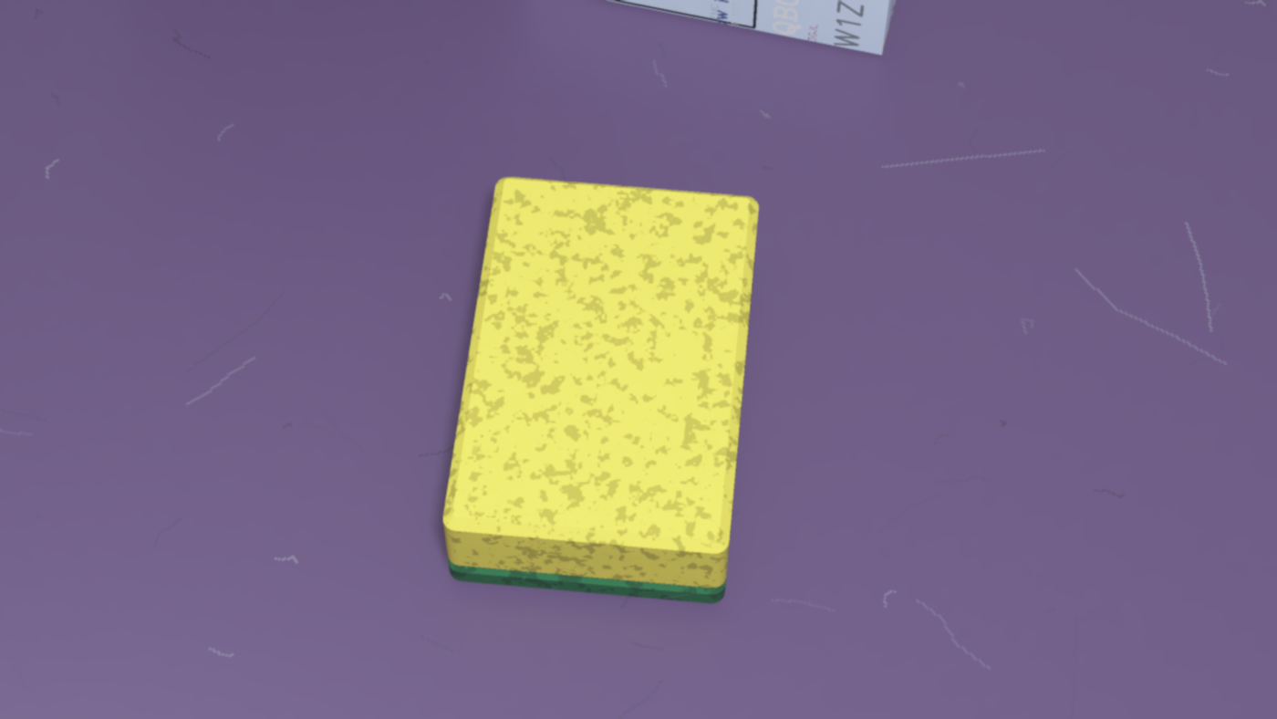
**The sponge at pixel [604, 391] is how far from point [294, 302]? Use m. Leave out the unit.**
0.083

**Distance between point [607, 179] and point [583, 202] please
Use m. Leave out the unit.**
0.035

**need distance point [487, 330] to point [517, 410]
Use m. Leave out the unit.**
0.021

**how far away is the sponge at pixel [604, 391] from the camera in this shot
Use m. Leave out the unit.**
0.522

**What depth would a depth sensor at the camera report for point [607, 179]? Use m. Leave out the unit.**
0.582

